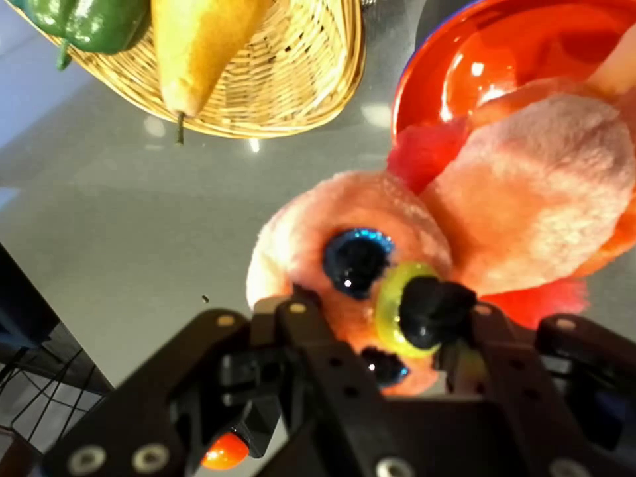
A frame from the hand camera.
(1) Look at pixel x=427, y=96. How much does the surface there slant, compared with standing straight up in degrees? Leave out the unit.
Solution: 39
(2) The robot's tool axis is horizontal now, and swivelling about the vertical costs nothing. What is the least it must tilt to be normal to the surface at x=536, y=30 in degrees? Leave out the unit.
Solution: 82
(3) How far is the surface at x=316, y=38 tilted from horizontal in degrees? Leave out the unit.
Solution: 48
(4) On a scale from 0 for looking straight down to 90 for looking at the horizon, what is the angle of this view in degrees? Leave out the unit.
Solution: 49
